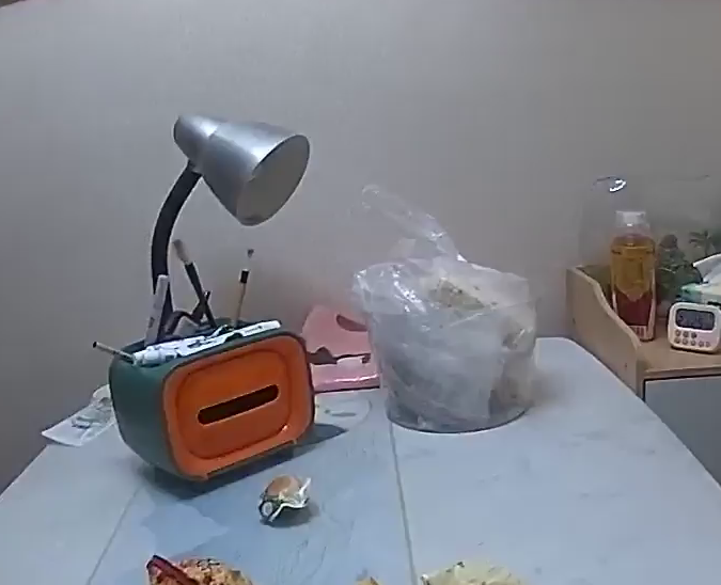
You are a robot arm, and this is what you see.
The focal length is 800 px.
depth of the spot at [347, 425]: 0.967 m.
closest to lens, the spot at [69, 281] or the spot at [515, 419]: The spot at [515, 419].
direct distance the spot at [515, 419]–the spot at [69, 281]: 0.785 m.
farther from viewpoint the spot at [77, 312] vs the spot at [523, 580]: The spot at [77, 312].
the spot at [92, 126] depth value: 1.249 m.
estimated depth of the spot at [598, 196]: 1.188 m.
